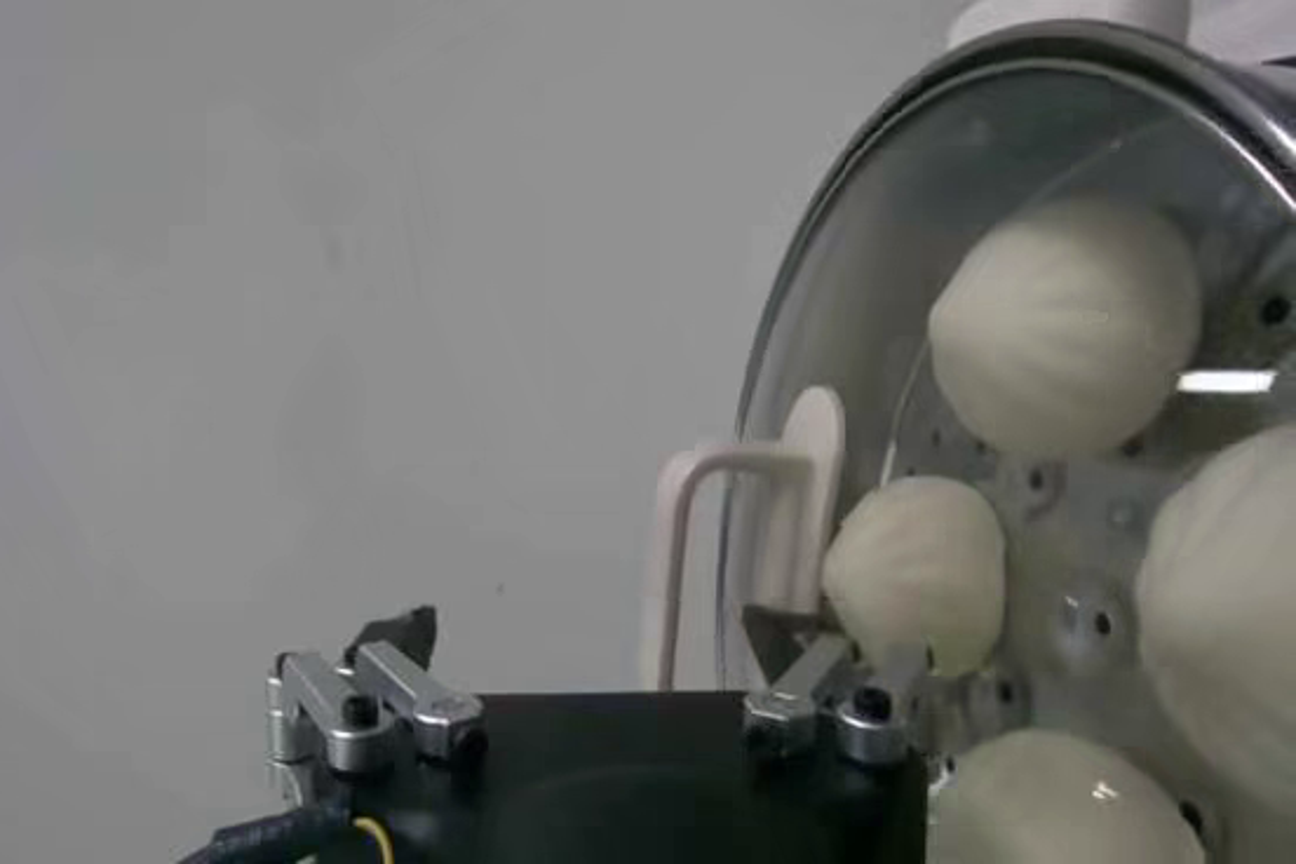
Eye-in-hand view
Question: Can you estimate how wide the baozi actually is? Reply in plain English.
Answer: The width across the baozi works out to 0.064 meters.

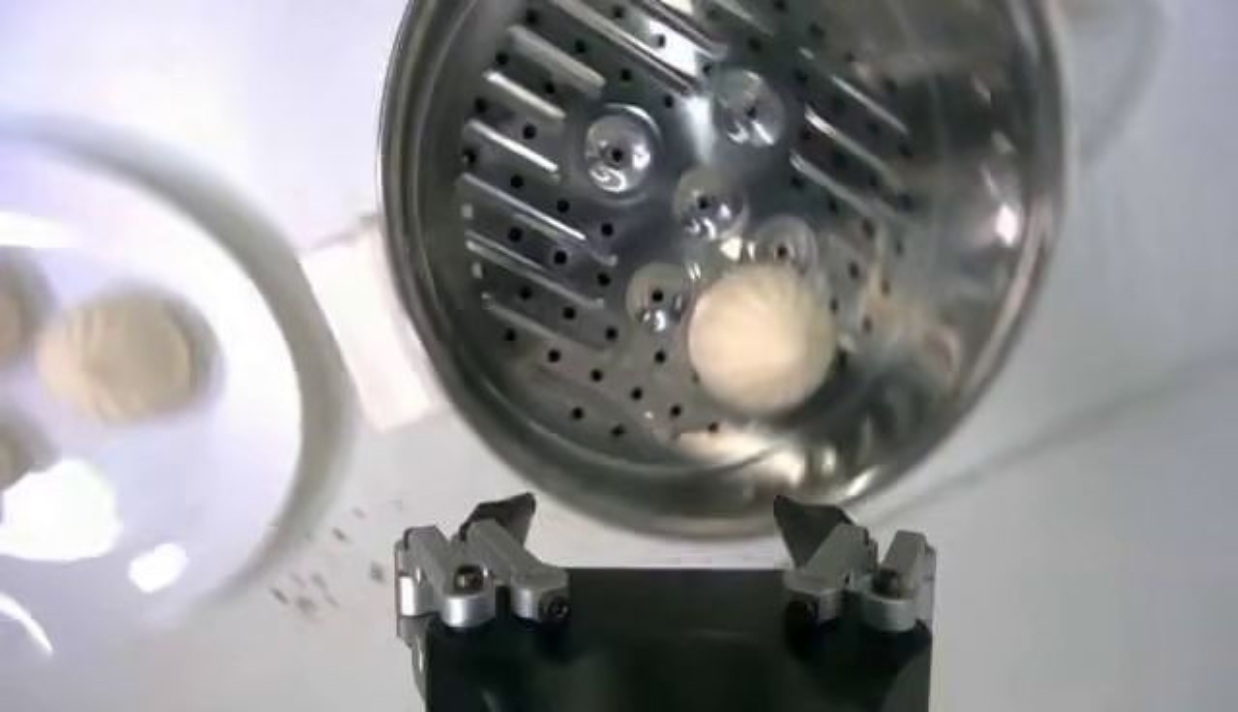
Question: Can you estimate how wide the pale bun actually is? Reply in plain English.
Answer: The width across the pale bun works out to 0.070 meters.

